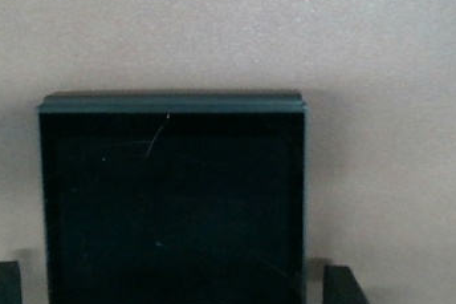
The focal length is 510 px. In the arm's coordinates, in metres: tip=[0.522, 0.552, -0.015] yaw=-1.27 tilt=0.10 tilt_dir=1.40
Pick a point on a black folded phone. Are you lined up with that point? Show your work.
Black folded phone: pixel (172, 232)
Spot straight below the gripper: (176, 275)
Gap right in the image ≈ 0.003 m
Gap up in the image ≈ 0.022 m
Image right, in the arm's axes = (cos(yaw), sin(yaw)) = (cos(-1.27), sin(-1.27)) = (0.296, -0.955)
Image up, in the arm's axes = (-sin(yaw), cos(yaw)) = (0.955, 0.296)
Move = gap right × image right + gap up × image up = 0.003 × (0.296, -0.955) + 0.022 × (0.955, 0.296) = (0.022, 0.004) m
Goal = tip + move = (0.522, 0.552) + (0.022, 0.004) = (0.544, 0.556) m
Length of the move = √(0.022² + 0.004²) = 0.022 m
Lined up (within 0.02 m)? 0.022 ≥ 0.02, so no
